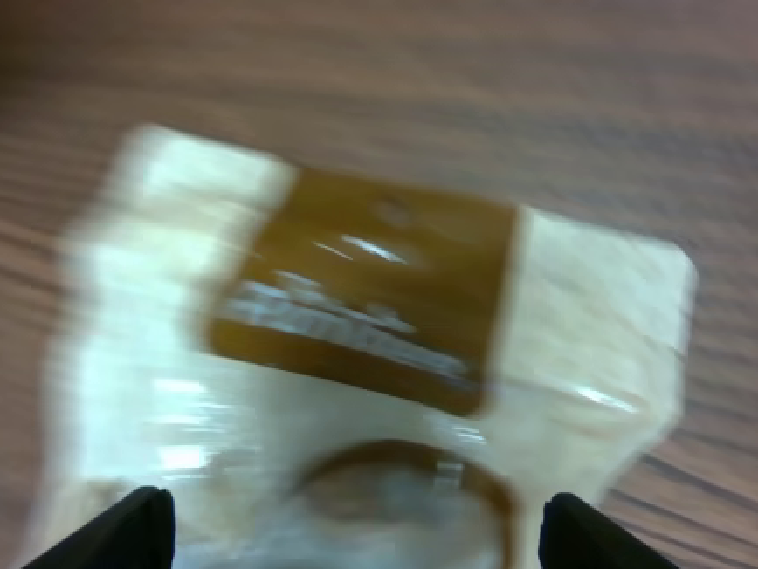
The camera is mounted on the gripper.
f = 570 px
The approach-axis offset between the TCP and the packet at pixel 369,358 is 7 centimetres.
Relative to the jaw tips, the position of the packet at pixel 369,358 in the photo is higher.
